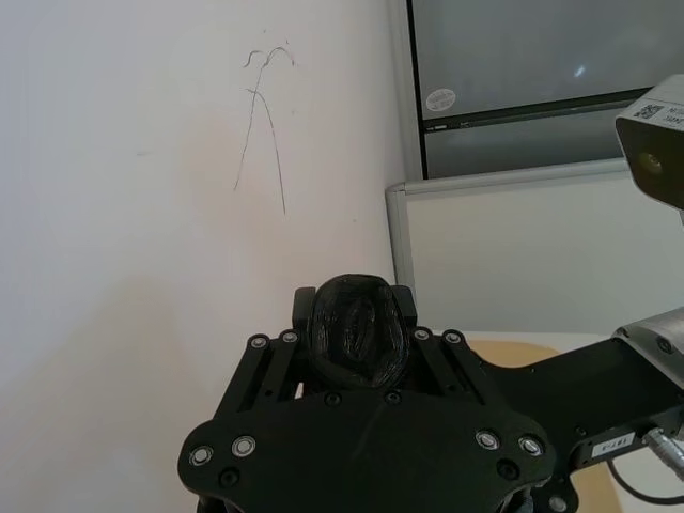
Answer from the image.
**Give me the direct distance from the spot at pixel (398, 39) to the spot at pixel (481, 164). Report lengths in m. Answer in JSON.**
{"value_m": 0.435}

**Can you tell how far the spot at pixel (398, 39) is from the camera (m)? Answer in JSON.**
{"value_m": 1.126}

**The spot at pixel (266, 110) is how far from the camera (m)? Answer in JSON.**
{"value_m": 0.362}

**The spot at pixel (534, 66) is it farther from camera than the spot at pixel (36, 487)? Answer in JSON.**
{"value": true}

**Is it the case that the spot at pixel (481, 164) lies farther from the camera than the spot at pixel (431, 257)? Answer in JSON.**
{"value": true}

**Please determine how far apart the spot at pixel (438, 57) and the spot at pixel (36, 487) are. Report lengths in m. Answer in JSON.**
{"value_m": 1.281}

**The spot at pixel (534, 66) from the spot at pixel (431, 257), distance (m)? Answer in JSON.**
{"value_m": 0.638}

